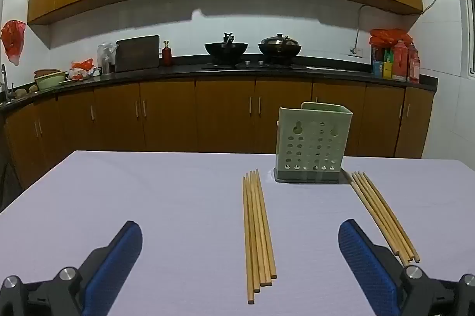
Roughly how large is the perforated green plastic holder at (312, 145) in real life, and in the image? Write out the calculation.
Real size: about 16.5 cm
Edges: (310, 183), (313, 102)
Size in the image = sqrt((313 - 310)^2 + (183 - 102)^2) = 81 px
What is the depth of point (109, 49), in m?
1.771
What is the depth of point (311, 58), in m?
1.974
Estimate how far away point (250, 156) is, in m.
0.577
